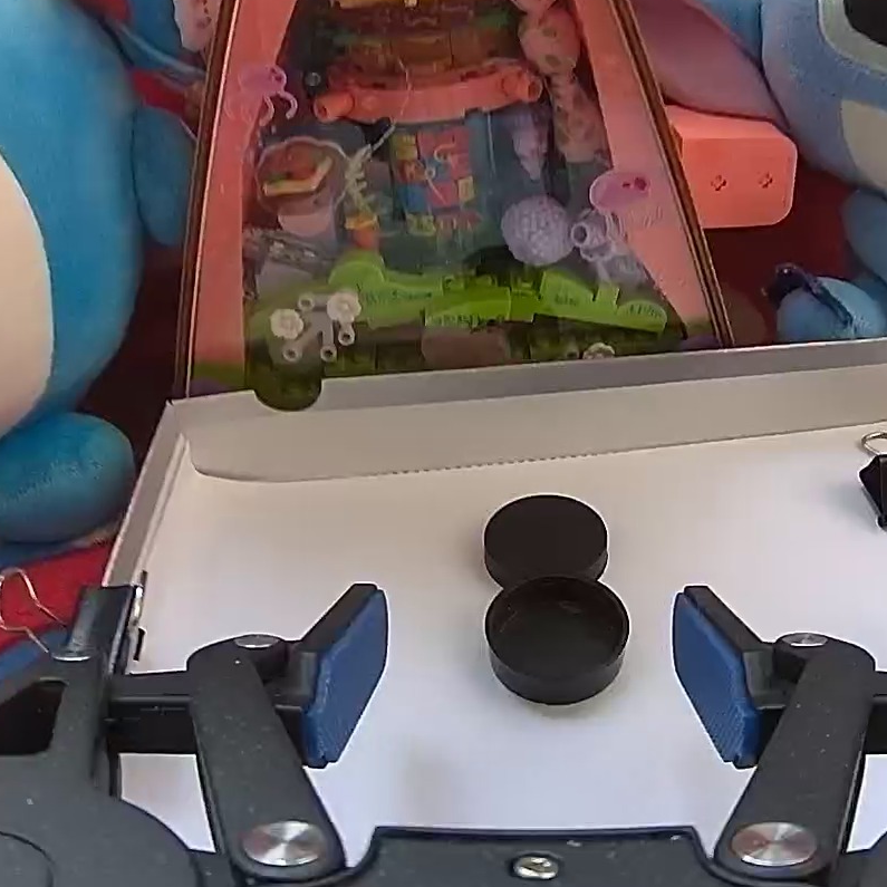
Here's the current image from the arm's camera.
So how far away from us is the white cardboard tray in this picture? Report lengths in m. Approximately 0.252 meters
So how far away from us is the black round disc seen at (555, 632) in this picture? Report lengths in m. Approximately 0.194 meters
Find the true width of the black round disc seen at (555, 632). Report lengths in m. Approximately 0.033 meters
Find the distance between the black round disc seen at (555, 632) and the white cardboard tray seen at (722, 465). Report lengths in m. Approximately 0.086 meters
